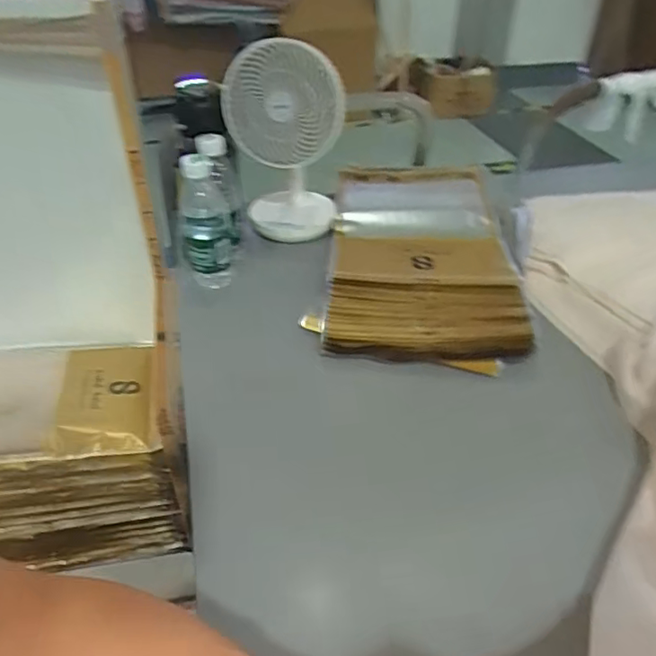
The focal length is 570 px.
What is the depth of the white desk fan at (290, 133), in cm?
81.7
